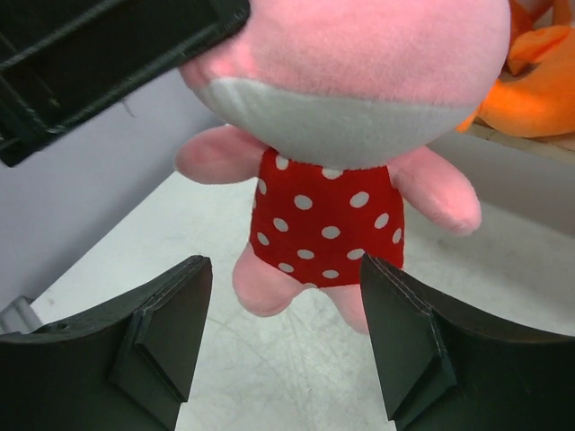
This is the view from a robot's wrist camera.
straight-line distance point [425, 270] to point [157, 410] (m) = 0.435
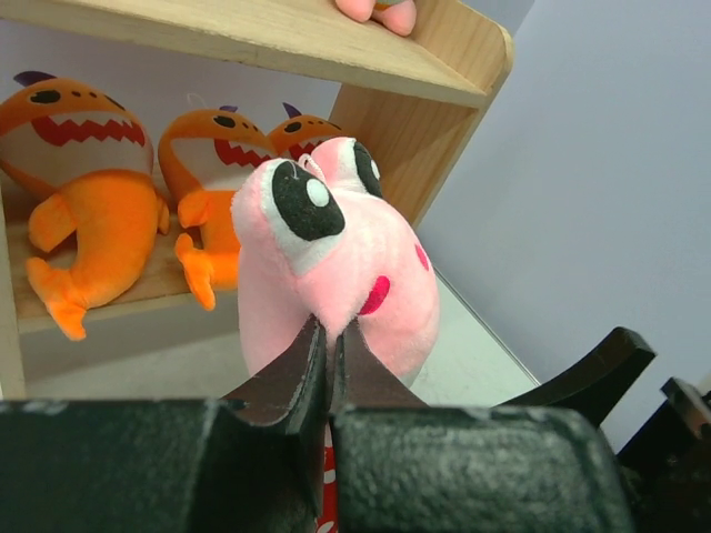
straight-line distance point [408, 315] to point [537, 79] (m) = 0.797
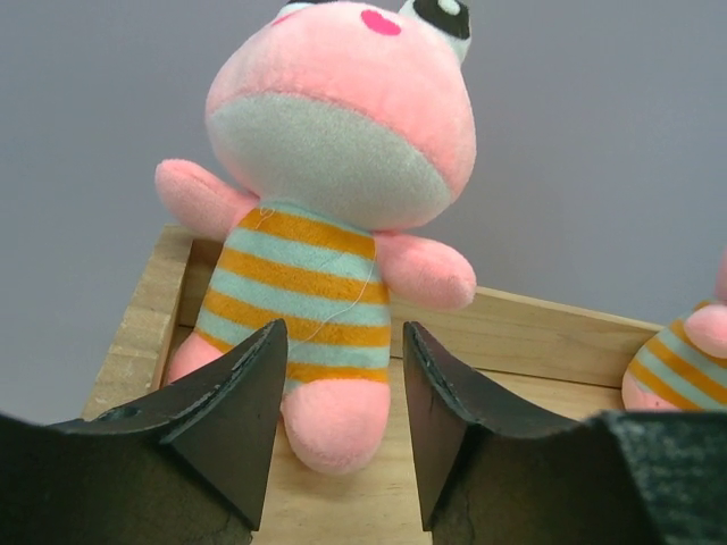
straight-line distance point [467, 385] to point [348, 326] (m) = 0.087
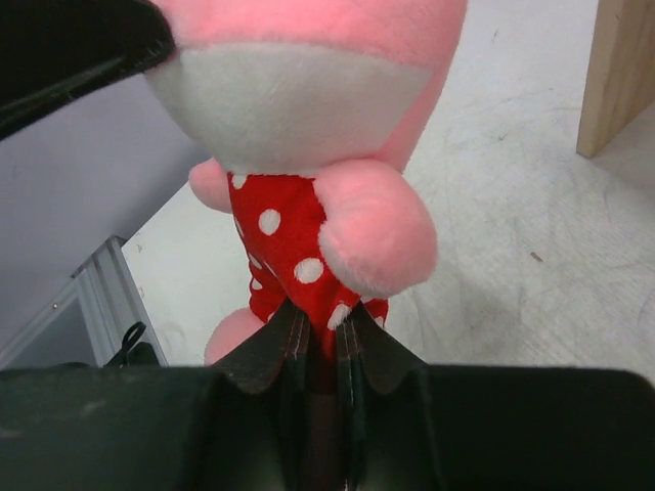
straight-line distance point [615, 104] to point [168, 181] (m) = 0.521
